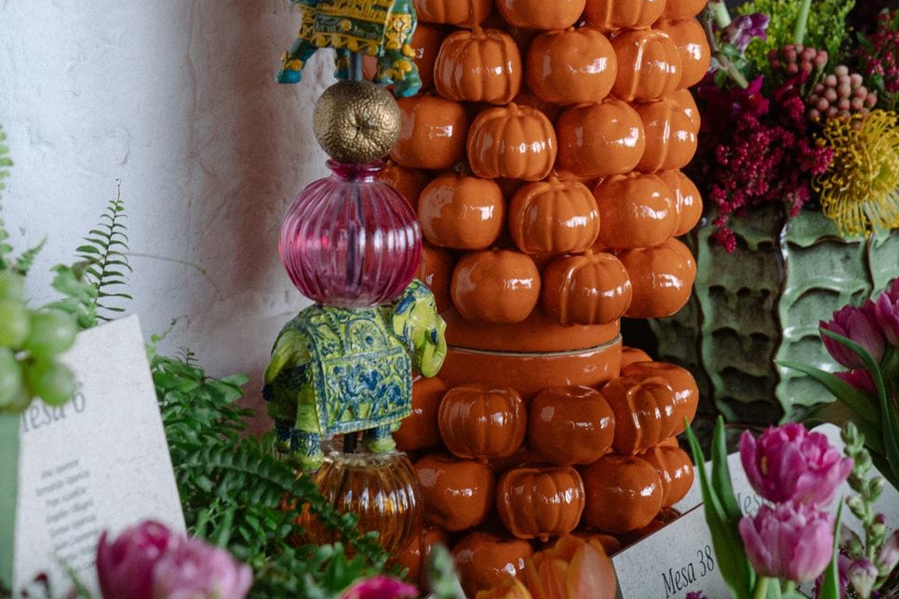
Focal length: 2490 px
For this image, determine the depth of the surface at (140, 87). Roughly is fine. about 5 ft
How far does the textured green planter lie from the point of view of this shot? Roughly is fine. about 6 ft
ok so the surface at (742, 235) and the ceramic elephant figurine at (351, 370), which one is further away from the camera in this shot the surface at (742, 235)
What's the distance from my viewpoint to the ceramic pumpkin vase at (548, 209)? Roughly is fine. about 5 ft
